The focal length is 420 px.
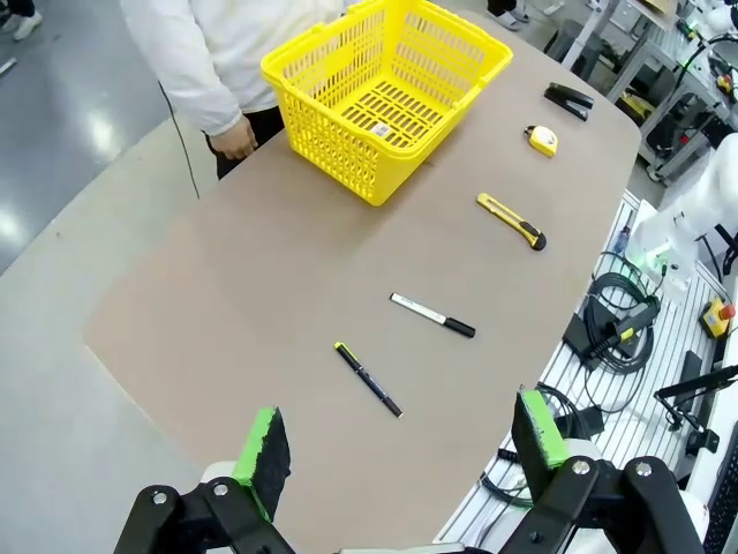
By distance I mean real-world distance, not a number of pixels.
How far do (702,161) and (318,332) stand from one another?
2.374 metres

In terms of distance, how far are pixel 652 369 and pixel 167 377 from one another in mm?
974

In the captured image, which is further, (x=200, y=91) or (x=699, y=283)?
(x=699, y=283)

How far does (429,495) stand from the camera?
1.680ft

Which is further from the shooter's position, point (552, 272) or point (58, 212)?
point (58, 212)

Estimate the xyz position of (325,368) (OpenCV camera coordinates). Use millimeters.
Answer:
(-56, 120, 559)

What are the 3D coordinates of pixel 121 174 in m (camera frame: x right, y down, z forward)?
(-1.120, -0.483, 1.639)

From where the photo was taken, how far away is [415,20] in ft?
2.143

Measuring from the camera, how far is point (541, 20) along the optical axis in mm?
2616

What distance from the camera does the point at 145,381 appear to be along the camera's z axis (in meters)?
0.516

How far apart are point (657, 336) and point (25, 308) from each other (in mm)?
2184

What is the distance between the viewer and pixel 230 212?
626 mm

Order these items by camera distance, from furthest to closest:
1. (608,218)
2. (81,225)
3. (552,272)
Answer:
1. (81,225)
2. (608,218)
3. (552,272)

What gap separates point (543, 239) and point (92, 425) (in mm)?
1539

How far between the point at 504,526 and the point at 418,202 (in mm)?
575

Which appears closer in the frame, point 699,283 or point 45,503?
point 699,283

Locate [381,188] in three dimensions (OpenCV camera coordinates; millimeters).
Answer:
(20, -133, 593)

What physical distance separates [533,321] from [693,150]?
6.783 feet

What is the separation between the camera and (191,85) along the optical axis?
1.981 feet

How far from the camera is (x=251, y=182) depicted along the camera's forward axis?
65.1 centimetres

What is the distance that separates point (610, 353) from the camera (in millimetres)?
774

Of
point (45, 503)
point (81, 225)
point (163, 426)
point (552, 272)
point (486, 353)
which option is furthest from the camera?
point (81, 225)

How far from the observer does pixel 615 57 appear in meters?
2.256
